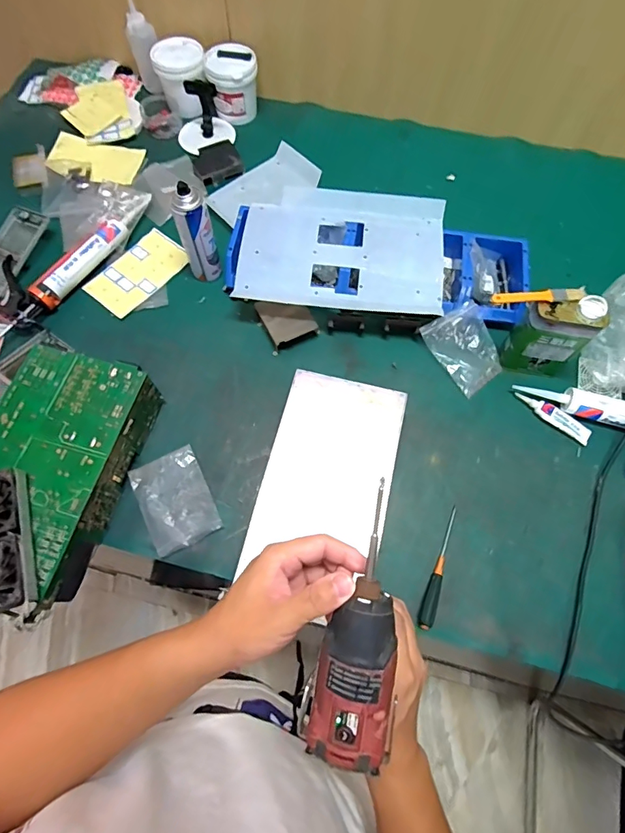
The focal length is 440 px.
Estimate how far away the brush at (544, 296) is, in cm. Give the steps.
Edge pixels: (490, 299), (586, 294)
Real span across the line of sight ~ 16.2 cm
Apparent span = sqrt((586 - 490)**2 + (299 - 294)**2) = 96 px
Depth = focal length * real span / apparent span = 440 * 16.2 / 96 = 74.2 cm
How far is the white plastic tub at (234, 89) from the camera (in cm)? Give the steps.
Edge pixels: (236, 42), (236, 126)
Real span across the line of sight ~ 21.6 cm
Apparent span = 126 - 42 = 84 px
Depth = focal length * real span / apparent span = 440 * 21.6 / 84 = 113.1 cm
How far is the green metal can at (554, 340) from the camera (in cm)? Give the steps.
Edge pixels: (511, 369), (585, 296)
Real span across the line of sight ~ 18.9 cm
Apparent span = sqrt((585 - 511)**2 + (369 - 296)**2) = 104 px
Depth = focal length * real span / apparent span = 440 * 18.9 / 104 = 80.0 cm
